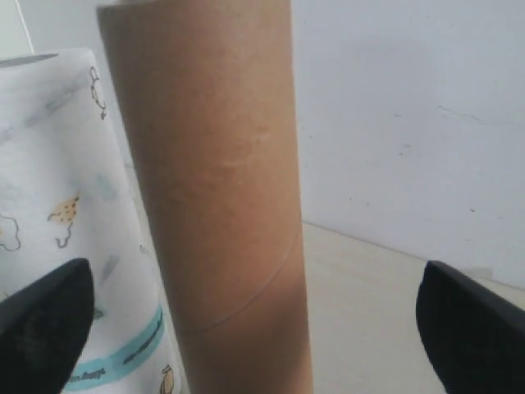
the roll near (201, 69) offset from fingertips:
1.3 cm left, 6.3 cm up, 0.7 cm back.
